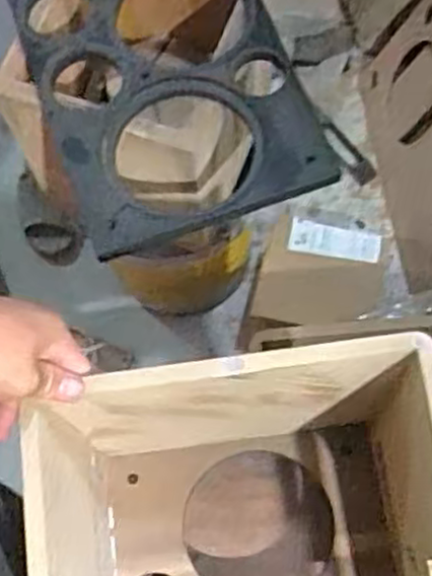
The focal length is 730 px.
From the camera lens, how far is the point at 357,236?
116.5cm

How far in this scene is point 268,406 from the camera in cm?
58.8

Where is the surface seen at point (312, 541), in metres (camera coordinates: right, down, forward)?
(0.098, 0.255, 0.704)

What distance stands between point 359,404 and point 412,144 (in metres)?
0.77

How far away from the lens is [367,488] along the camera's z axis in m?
0.65

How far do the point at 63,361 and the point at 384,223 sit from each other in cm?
95.4

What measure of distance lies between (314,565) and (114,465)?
0.22 m

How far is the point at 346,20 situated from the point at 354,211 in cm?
35.5

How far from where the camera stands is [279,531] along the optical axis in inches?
28.19

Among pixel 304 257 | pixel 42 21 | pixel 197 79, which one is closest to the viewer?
pixel 197 79

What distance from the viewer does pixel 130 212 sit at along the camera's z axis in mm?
729

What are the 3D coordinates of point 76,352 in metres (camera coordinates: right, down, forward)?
(-0.093, 0.045, 0.490)

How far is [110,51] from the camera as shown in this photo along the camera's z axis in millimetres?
809

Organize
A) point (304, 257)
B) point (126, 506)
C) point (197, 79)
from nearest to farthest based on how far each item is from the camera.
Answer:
point (126, 506) < point (197, 79) < point (304, 257)

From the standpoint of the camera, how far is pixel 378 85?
1.39 m

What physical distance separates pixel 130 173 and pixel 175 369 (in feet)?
1.38

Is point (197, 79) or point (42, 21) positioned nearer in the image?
point (197, 79)

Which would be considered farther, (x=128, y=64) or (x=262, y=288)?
(x=262, y=288)

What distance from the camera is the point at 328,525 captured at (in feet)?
2.32

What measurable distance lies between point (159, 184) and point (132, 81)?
0.388 feet

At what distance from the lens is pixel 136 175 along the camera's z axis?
0.86 metres

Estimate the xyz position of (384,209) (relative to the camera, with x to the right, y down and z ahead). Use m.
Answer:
(0.306, -0.136, 1.334)
